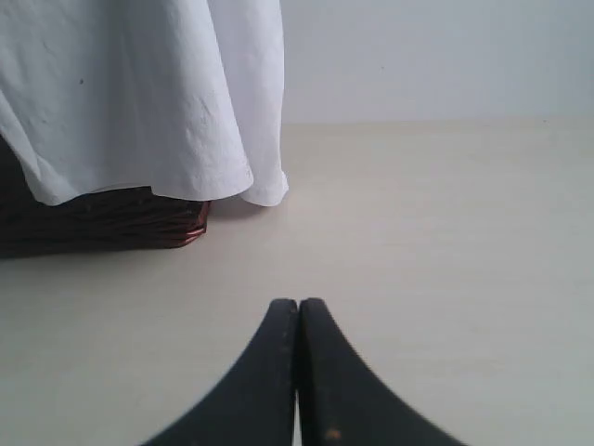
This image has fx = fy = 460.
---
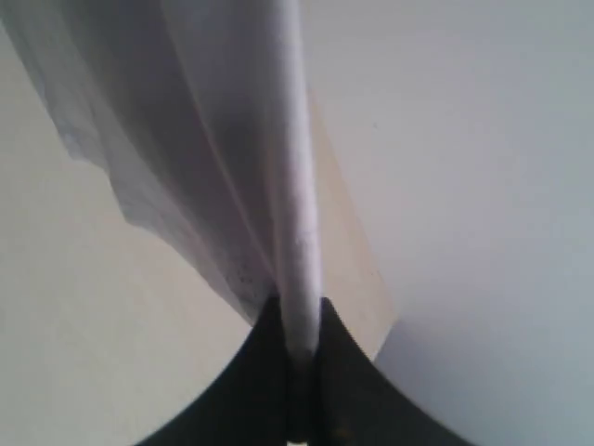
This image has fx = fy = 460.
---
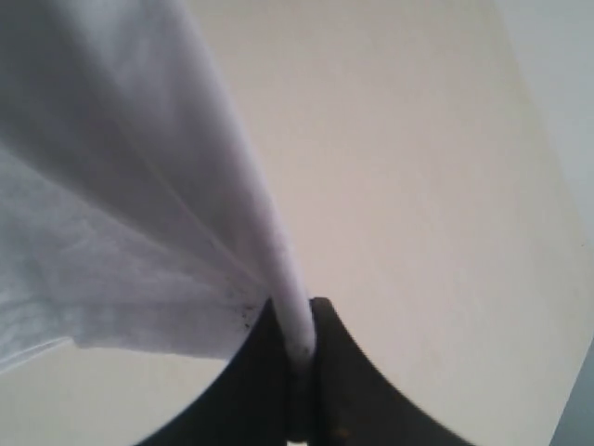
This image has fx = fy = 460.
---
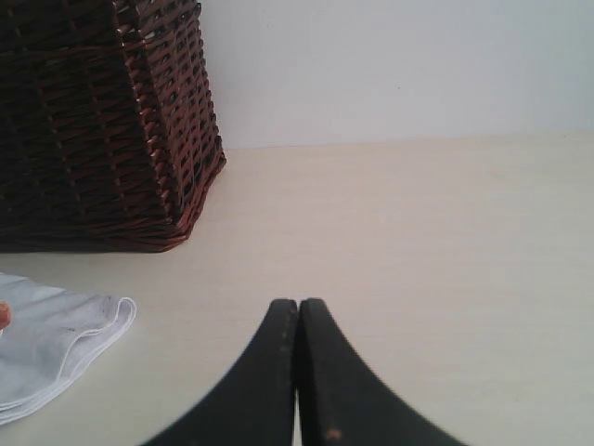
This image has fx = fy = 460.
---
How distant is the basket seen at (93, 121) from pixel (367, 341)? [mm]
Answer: around 305 mm
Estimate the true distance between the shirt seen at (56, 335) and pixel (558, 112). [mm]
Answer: around 647 mm
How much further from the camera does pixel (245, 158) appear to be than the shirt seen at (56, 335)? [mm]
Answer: around 285 mm
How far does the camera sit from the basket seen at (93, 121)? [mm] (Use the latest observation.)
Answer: around 416 mm
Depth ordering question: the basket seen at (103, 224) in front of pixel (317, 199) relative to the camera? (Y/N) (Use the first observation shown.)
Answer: Y
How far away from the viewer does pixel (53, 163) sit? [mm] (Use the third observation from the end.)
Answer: around 363 mm
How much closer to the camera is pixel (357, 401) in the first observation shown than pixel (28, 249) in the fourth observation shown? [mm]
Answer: 415 mm
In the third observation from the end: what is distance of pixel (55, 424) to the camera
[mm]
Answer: around 348 mm
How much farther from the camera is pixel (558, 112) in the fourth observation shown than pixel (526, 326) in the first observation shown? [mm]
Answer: 284 mm
